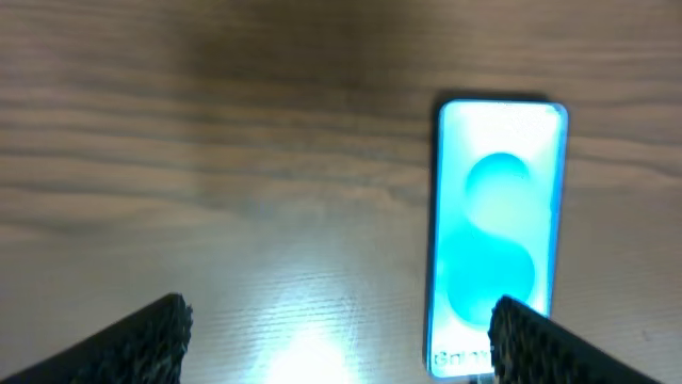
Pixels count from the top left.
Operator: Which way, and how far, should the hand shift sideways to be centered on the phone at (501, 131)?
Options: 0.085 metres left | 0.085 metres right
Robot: 0.085 metres right
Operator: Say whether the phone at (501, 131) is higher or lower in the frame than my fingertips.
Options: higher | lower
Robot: higher
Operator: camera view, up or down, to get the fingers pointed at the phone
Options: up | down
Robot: up
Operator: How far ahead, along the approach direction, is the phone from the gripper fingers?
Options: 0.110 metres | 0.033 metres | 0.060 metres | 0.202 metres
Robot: 0.110 metres
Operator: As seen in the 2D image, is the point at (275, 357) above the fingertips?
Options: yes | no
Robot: no
